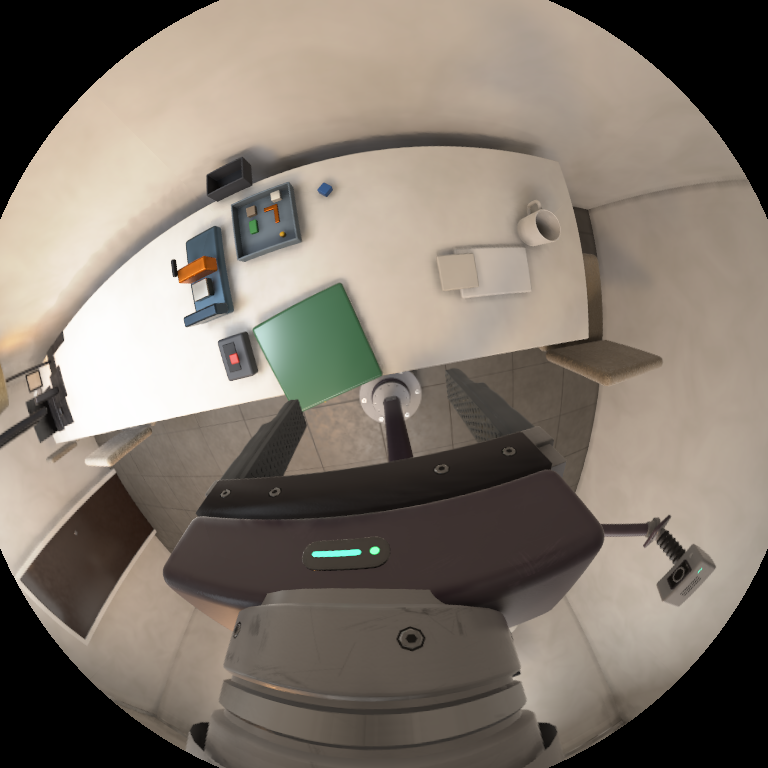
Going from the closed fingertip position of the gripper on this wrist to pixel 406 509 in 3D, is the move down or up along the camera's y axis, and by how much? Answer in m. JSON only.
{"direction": "down", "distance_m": 0.018}

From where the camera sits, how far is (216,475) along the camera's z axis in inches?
65.59

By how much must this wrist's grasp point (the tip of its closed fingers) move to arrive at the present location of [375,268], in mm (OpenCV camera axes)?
(-13, -293, 385)

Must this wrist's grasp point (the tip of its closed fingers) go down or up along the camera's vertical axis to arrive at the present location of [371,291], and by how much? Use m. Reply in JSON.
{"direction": "up", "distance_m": 0.238}

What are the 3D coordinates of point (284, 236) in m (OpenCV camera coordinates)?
(-0.248, -0.367, 0.519)

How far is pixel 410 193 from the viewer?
507 mm

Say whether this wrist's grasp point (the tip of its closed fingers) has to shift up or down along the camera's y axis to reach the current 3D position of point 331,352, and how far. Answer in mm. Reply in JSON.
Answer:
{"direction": "up", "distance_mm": 89}

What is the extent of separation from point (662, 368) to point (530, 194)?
1.422 meters

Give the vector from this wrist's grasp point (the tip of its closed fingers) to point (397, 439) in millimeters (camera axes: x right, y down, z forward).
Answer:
(59, 199, 755)

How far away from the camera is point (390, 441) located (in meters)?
0.941

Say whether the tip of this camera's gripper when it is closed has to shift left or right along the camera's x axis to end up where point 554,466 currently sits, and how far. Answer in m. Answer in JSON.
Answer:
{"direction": "right", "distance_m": 0.065}

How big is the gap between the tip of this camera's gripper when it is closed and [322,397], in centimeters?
47.8

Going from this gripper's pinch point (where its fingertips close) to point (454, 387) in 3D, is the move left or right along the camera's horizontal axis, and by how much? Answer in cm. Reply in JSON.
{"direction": "right", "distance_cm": 5.4}

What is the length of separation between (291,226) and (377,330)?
35.4cm

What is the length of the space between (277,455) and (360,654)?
0.126 m

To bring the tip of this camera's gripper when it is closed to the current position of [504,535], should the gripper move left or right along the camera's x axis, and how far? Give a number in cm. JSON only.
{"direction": "right", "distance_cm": 3.2}

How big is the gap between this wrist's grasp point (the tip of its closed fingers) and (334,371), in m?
0.454

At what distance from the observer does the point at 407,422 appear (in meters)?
1.550

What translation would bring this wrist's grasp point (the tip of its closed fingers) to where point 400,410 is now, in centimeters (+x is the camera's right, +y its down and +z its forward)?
(8.7, 11.5, 101.1)

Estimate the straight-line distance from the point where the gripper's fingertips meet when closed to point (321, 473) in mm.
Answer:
113
